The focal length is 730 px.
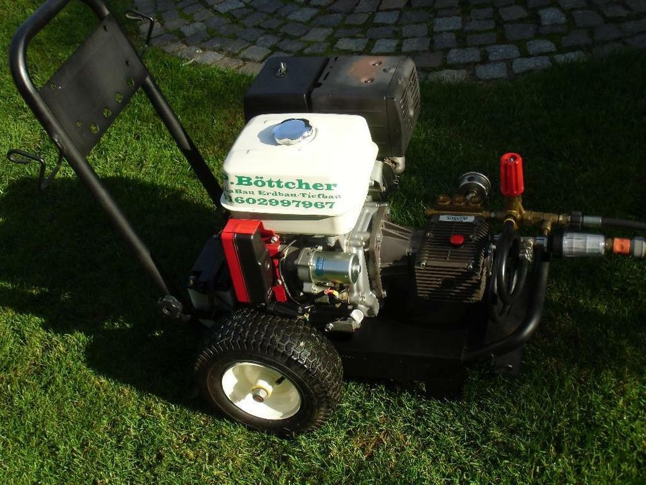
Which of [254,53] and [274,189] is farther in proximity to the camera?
[254,53]

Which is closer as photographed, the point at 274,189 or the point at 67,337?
the point at 274,189

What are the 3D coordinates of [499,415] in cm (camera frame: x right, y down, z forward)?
(72, 70, 297)

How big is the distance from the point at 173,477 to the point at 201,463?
4.8 inches

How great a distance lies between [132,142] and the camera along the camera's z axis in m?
4.83

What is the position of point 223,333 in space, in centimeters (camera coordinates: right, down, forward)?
(-38, 35, 279)

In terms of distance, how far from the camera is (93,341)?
3.58 meters

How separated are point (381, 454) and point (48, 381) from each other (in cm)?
162

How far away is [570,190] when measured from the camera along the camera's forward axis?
3908mm

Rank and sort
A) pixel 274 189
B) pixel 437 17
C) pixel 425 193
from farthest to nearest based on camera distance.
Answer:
pixel 437 17 > pixel 425 193 > pixel 274 189

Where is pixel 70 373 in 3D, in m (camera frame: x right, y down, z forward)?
(-1.19, 0.62, 3.45)

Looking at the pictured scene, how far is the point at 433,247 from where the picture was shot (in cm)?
275

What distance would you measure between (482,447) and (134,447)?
145 cm

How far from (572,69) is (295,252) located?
274cm

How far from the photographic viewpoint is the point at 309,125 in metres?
2.65

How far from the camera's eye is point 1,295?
390 centimetres

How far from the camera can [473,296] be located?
272 centimetres

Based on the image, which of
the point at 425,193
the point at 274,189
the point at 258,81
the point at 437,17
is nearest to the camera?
the point at 274,189

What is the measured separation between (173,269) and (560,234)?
2061 mm

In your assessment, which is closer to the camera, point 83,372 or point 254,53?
point 83,372

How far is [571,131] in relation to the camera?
4262mm

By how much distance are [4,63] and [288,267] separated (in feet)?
14.4

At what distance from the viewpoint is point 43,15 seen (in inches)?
98.6
